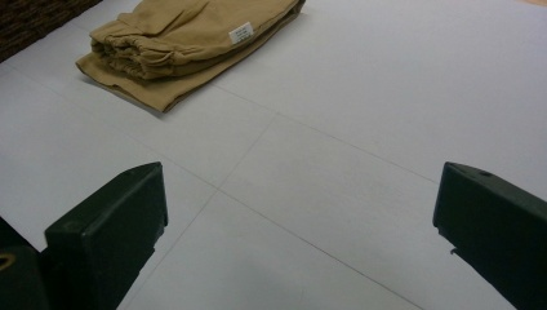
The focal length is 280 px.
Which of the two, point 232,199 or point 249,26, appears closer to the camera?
point 232,199

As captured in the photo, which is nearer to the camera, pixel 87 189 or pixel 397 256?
pixel 397 256

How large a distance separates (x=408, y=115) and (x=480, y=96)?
7.7 centimetres

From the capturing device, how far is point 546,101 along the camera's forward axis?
0.854 feet

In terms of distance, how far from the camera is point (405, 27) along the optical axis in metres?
0.330

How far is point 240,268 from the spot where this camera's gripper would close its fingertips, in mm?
112

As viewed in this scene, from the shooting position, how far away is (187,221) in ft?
0.699

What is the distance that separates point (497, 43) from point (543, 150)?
0.469ft

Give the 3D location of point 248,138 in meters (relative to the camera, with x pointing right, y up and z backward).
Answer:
(-0.022, 0.014, -0.253)

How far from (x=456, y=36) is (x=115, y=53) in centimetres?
37.3

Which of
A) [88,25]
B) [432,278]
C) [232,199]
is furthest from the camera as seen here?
[88,25]

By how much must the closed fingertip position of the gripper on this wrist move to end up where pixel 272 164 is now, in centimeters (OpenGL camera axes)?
(-0.9, -0.2, -12.5)

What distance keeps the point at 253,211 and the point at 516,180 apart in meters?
0.208

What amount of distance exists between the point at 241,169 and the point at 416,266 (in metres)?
0.146

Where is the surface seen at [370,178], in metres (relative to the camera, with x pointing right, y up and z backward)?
(0.079, -0.020, -0.226)

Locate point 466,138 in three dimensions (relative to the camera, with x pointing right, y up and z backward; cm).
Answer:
(16.8, 1.4, -24.2)

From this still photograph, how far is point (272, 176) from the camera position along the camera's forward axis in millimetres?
231

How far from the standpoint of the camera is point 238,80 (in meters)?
0.295

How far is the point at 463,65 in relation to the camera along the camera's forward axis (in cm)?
29.2

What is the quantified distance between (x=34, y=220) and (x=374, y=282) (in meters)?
0.260

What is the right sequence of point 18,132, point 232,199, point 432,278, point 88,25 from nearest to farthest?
1. point 432,278
2. point 232,199
3. point 18,132
4. point 88,25

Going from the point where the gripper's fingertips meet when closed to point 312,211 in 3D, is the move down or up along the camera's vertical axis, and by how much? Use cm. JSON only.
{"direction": "down", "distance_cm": 3.6}

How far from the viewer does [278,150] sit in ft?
0.804

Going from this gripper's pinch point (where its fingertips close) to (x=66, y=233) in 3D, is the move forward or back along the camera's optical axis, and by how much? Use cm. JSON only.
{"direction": "back", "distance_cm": 5.7}

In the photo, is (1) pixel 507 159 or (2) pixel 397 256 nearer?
(2) pixel 397 256

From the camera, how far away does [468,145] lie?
238 millimetres

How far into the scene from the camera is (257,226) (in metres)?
0.208
